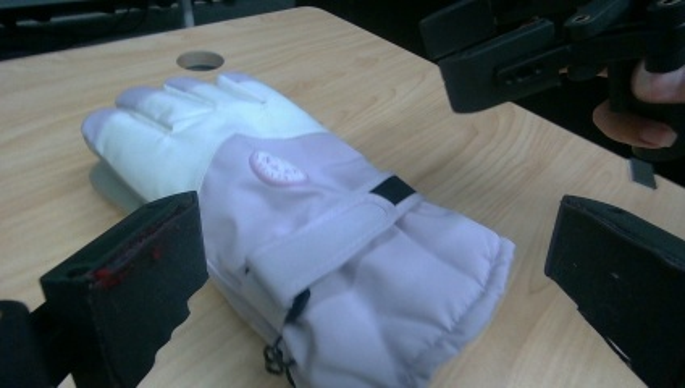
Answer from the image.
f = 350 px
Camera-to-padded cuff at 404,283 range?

That's 14 cm.

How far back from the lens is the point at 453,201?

Around 29 cm.

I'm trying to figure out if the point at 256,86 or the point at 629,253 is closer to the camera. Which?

The point at 629,253 sits closer.

